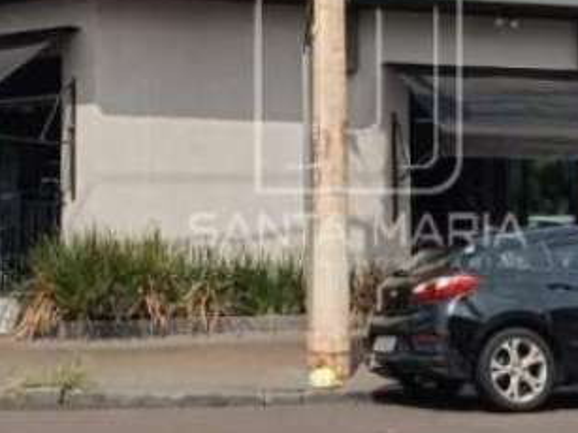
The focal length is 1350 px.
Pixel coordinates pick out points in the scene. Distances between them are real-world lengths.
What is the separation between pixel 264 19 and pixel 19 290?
465cm

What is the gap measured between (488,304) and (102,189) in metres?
7.11

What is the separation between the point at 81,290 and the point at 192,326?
1397mm

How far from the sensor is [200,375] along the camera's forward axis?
13.5 metres

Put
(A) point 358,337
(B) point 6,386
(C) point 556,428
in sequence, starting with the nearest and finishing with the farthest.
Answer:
1. (C) point 556,428
2. (B) point 6,386
3. (A) point 358,337

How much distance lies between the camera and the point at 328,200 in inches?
516

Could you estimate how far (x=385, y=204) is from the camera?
18.3 m

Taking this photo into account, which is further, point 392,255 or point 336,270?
point 392,255

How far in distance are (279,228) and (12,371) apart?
5.11 meters

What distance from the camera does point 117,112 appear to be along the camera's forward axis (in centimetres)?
1708

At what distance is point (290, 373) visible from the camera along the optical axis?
13.6m

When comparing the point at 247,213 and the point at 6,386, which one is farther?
the point at 247,213

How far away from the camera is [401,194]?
1837 centimetres

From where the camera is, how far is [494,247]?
11.6 meters

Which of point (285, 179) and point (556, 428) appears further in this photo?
point (285, 179)

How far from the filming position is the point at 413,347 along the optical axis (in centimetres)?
1148

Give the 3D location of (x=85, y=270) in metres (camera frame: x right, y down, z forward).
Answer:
(-2.38, 0.62, 16.11)

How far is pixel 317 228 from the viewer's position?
13.2m

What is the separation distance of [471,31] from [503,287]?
25.8ft

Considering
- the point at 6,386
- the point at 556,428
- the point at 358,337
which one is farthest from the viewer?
the point at 358,337

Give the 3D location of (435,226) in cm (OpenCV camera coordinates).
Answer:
(204, 15, 1879)

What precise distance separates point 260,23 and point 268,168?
1903mm

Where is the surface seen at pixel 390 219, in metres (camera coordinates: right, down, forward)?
(1.38, 0.04, 18.34)
